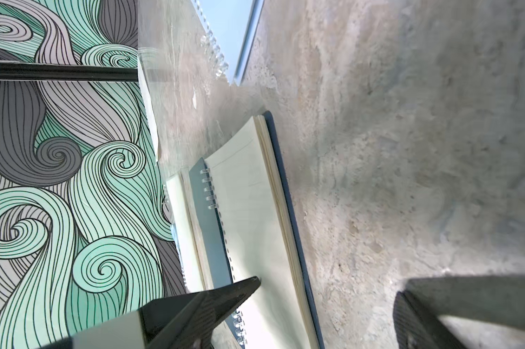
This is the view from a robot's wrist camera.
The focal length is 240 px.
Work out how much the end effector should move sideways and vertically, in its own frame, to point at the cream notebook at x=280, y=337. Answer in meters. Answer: Left 0.014m; down 0.106m.
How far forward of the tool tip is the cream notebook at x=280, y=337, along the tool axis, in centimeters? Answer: Roughly 5.0cm.
